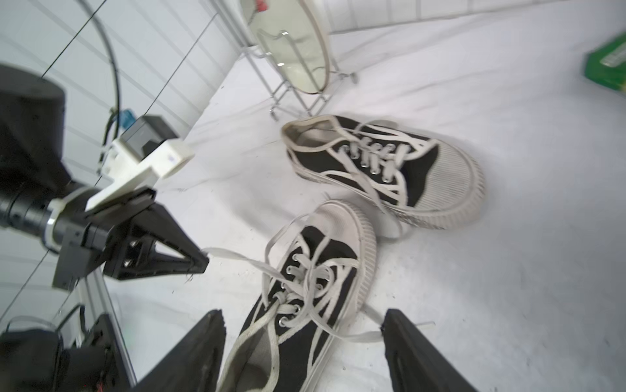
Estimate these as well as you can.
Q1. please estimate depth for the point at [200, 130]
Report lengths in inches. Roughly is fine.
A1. 24 in

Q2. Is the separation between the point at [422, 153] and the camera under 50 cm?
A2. Yes

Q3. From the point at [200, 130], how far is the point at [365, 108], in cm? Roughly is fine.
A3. 46 cm

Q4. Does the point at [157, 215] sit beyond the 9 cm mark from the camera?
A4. Yes

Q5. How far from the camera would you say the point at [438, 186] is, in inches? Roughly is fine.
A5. 8 in

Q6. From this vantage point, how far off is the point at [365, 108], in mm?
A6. 351 mm

